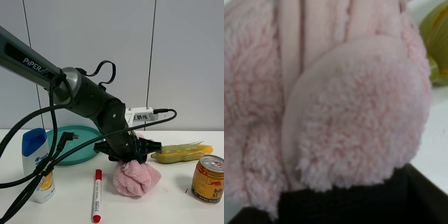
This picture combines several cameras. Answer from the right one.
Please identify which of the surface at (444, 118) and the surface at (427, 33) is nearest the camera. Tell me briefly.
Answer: The surface at (427, 33) is in front.
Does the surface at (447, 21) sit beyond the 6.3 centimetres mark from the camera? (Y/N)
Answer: Y
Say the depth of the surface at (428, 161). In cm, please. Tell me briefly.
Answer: 16.0 centimetres from the camera.
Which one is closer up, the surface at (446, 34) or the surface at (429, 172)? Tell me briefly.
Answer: The surface at (446, 34) is the nearer one.
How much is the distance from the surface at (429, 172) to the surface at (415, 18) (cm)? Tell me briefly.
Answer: I'd say 8.8 centimetres.
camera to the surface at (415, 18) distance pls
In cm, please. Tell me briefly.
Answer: Roughly 16.3 centimetres from the viewpoint.
